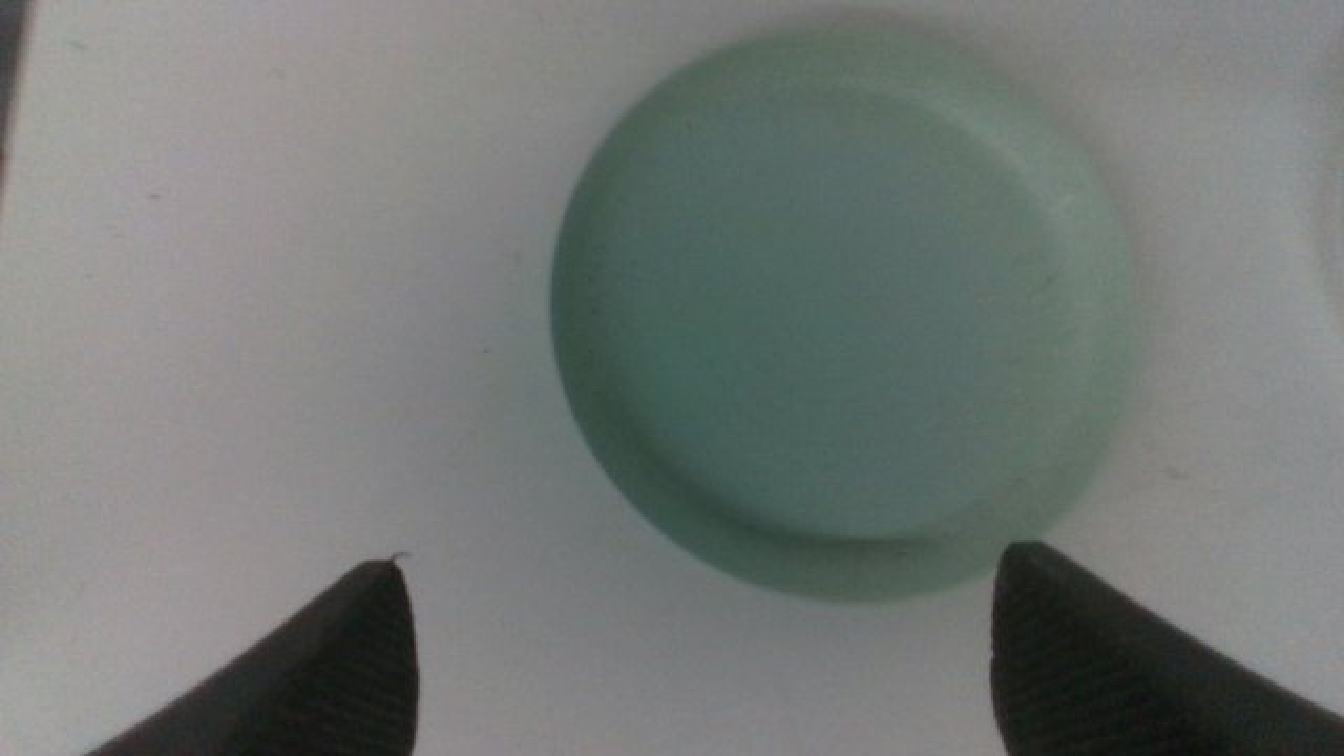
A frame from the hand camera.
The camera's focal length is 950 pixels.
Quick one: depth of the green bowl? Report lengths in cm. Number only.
32.7

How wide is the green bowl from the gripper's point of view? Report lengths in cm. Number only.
19.8

